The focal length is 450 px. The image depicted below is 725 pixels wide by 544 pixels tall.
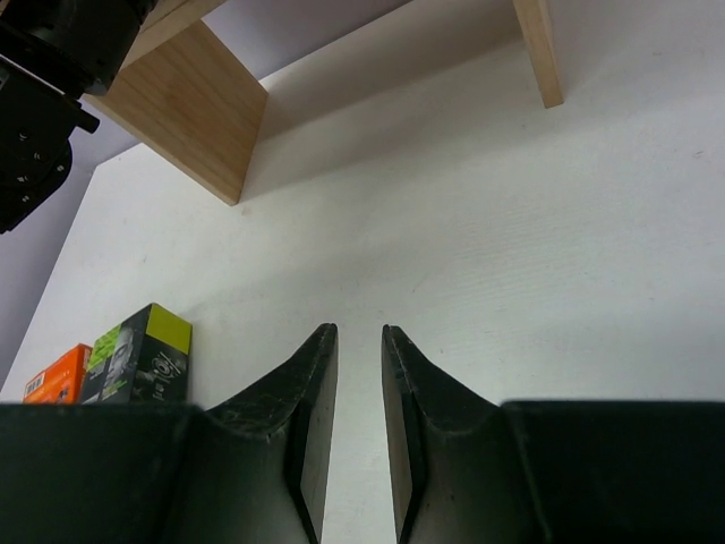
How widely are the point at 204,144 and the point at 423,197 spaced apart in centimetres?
28.7

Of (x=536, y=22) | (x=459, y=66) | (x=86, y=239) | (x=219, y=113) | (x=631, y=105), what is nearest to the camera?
(x=536, y=22)

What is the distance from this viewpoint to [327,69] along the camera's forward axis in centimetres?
58.9

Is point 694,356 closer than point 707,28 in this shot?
Yes

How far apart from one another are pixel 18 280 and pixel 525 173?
0.85m

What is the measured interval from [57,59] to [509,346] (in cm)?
32.3

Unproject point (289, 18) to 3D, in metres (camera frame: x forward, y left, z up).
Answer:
(0.604, 0.096, 0.343)

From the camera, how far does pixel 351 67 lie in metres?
0.56

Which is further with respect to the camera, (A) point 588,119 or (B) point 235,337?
(B) point 235,337

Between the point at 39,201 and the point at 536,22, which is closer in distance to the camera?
the point at 39,201

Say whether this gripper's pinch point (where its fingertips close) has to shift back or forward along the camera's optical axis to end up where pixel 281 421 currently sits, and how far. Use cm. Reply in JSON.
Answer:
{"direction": "back", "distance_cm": 8.1}

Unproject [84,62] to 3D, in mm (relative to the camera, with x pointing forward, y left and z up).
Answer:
(245, 153, 115)

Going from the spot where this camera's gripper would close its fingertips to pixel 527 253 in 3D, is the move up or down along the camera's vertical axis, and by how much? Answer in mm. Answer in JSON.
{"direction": "up", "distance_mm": 31}

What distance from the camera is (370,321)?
1.238 feet

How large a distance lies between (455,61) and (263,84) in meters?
0.33

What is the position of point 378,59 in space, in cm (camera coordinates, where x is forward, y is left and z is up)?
(53.7, -2.3, 25.5)

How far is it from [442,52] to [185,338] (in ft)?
1.37

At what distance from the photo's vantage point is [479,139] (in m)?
0.40

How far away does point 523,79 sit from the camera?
1.325 feet

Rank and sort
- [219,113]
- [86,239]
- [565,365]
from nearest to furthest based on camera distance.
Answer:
[565,365], [219,113], [86,239]

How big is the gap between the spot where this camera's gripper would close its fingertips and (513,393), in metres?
0.19

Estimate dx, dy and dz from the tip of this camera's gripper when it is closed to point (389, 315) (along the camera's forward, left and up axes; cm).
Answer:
(22.1, -2.7, -1.9)

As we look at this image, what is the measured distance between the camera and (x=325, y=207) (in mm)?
472

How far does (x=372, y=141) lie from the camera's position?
1.571 ft

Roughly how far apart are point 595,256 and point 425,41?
1.098ft

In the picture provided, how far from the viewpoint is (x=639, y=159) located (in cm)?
31.5

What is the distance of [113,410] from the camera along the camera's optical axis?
3.4cm
